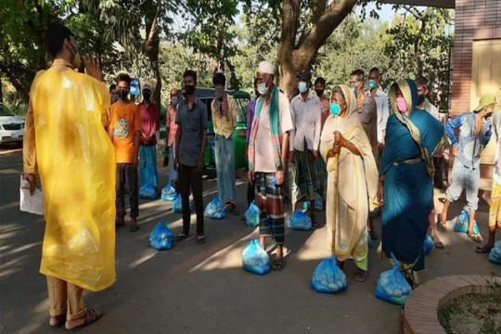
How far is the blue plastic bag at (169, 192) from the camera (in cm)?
778.9
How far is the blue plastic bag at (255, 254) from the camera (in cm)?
454.3
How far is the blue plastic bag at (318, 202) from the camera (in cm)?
730.1
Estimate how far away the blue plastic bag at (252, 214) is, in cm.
630.1
